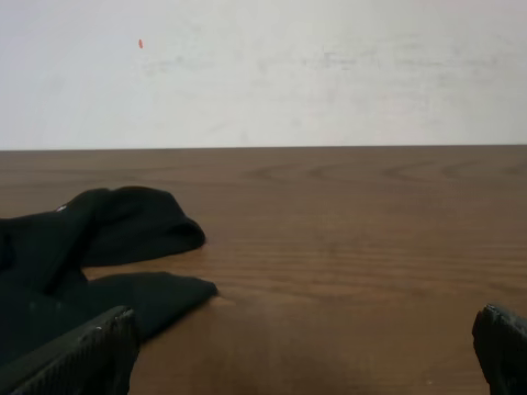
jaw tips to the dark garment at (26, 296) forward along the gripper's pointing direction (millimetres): 121
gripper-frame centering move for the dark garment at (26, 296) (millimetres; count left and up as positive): [+198, -100]
